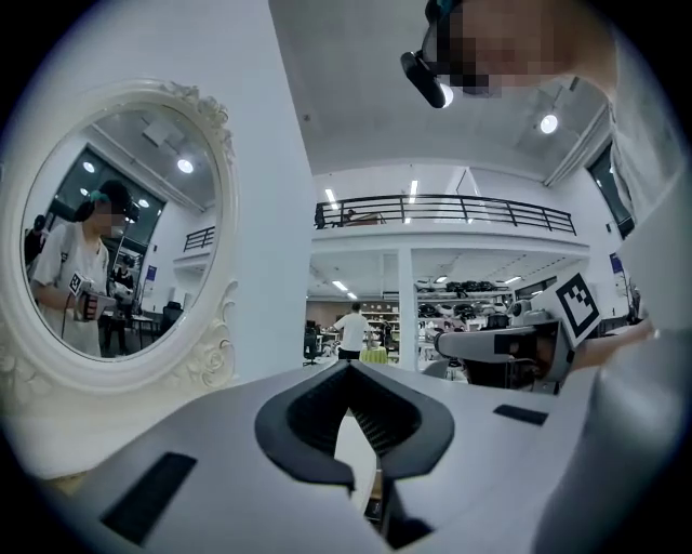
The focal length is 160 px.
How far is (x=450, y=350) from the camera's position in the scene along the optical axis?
148 millimetres

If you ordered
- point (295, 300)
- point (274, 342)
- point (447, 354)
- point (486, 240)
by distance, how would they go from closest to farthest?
point (447, 354), point (274, 342), point (295, 300), point (486, 240)

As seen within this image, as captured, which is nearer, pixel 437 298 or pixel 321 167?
pixel 437 298

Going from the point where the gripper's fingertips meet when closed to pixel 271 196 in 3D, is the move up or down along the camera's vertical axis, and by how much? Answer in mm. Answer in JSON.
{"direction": "up", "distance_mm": 409}

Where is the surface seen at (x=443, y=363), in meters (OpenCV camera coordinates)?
(0.796, 0.674, 1.131)

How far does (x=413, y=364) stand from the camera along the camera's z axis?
226.6 cm

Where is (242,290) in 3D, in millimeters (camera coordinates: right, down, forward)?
(-329, 32, 469)

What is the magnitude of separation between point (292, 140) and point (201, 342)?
3.462 feet

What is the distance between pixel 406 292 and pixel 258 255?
242.6 cm

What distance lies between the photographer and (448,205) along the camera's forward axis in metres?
3.012

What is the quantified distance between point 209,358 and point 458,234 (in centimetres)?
350.9

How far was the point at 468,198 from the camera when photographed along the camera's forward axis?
114.93 inches

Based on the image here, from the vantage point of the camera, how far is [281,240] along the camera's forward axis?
713 mm

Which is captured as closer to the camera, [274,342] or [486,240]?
[274,342]

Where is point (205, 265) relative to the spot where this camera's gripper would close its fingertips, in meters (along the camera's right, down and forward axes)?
(-0.397, -0.095, 0.260)

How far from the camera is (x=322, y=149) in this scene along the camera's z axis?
11.768 feet

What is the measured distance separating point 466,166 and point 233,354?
208.74 inches

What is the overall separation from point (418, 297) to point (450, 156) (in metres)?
3.635

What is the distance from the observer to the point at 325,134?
10.932 ft

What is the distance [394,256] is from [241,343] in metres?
3.189

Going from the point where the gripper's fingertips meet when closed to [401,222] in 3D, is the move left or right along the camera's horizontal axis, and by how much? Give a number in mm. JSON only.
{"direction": "right", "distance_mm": 1103}

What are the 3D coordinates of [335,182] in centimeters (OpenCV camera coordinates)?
(-30.7, -288.4, 435.6)

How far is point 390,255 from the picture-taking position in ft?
10.513

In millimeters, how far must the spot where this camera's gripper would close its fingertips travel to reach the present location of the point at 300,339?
891

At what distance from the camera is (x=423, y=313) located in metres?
2.541

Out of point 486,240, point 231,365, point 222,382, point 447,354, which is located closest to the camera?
point 447,354

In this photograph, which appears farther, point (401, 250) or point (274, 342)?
point (401, 250)
